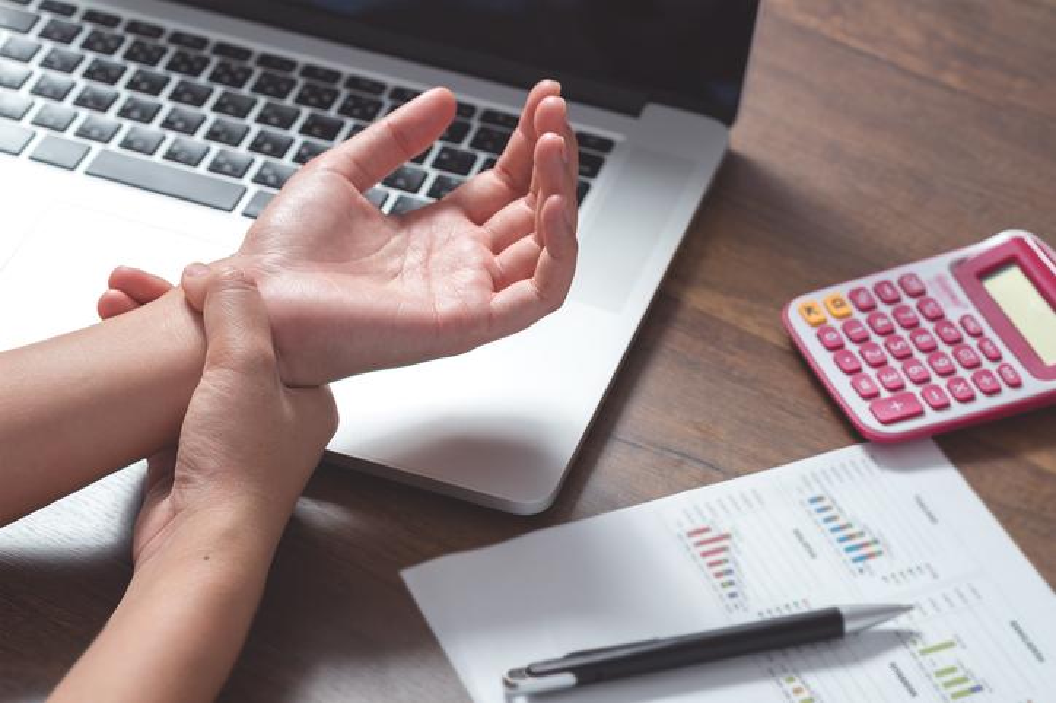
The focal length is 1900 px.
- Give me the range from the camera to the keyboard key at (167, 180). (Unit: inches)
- 36.1 inches.
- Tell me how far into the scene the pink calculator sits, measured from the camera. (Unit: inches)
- 34.0 inches.
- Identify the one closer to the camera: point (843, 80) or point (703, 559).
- Point (703, 559).
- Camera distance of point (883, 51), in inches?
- 40.8 inches.
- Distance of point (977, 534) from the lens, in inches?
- 32.1 inches.
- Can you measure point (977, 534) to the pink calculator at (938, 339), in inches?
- 3.8 inches.
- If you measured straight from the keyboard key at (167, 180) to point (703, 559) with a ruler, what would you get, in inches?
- 12.7 inches.
